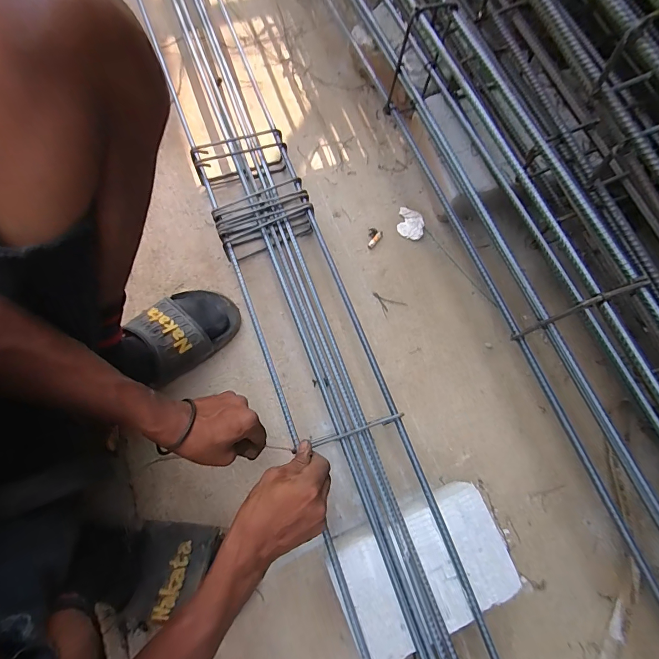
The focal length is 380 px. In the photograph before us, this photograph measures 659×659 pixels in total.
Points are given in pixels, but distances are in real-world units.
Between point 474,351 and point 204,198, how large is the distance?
51.7cm

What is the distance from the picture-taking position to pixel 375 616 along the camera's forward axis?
416 mm

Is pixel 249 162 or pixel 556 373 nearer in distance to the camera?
pixel 556 373

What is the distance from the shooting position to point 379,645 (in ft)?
1.35

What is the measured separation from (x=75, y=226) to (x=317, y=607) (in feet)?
1.70

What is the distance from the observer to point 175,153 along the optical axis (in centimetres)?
66.9

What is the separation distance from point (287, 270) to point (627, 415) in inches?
21.77

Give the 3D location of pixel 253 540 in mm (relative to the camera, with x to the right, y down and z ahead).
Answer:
(-71, 196, 350)

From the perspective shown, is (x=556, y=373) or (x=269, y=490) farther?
(x=556, y=373)

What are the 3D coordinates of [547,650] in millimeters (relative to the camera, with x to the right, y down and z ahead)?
(281, 415, 484)

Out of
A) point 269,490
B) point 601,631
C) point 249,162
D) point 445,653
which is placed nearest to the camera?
point 269,490

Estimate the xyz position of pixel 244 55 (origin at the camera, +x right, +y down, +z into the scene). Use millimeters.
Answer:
(-167, -540, 740)

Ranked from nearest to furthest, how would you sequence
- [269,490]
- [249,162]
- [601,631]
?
[269,490]
[601,631]
[249,162]

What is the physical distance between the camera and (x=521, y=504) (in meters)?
0.53

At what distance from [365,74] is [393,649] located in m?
0.90

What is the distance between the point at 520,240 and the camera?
25.27 inches

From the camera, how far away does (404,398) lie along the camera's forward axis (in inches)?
22.08

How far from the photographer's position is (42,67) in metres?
0.23

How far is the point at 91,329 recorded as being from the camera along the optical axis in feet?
1.33

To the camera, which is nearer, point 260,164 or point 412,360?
point 412,360

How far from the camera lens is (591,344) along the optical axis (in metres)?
0.59

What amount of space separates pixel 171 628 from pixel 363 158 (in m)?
0.70

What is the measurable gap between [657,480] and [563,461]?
14.8 centimetres
